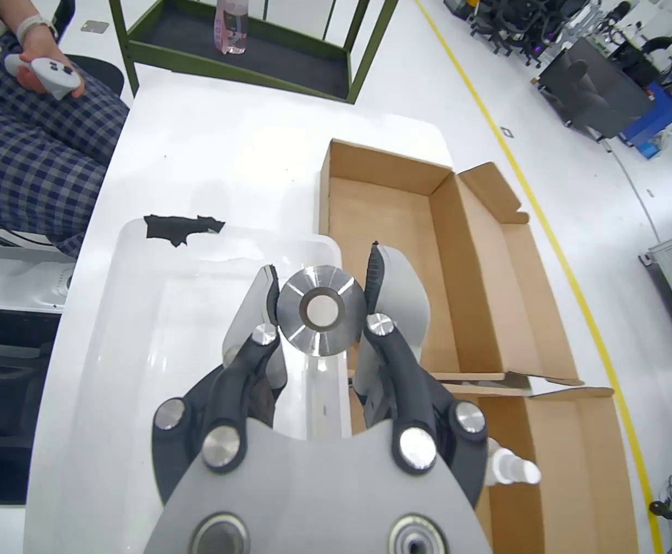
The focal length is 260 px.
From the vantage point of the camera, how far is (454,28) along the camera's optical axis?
8.911 ft

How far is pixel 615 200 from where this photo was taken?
219.1 centimetres

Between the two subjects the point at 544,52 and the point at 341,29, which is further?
the point at 544,52

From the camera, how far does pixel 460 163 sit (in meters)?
1.619

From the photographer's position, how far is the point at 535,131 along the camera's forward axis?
2.195 metres

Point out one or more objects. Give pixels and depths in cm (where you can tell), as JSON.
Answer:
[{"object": "white bottle", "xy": [511, 468], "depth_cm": 19.7}, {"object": "clear plastic tray", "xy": [153, 327]}]

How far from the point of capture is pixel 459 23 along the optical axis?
2.859m

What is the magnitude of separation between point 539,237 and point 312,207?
1.747 meters

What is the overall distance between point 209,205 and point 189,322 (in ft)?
0.531

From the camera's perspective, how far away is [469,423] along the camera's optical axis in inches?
2.74

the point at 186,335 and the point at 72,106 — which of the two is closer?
the point at 186,335

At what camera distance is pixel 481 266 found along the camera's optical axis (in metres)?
0.353

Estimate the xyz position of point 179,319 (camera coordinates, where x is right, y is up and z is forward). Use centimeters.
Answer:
(-17.6, -4.8, 28.9)

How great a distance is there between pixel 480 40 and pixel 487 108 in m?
1.673

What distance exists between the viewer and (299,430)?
0.282 metres

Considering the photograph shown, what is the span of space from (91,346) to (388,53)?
2.608 metres

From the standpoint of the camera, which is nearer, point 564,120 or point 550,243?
point 550,243

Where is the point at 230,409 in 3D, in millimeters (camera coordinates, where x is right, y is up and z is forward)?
(-27, -34, 66)
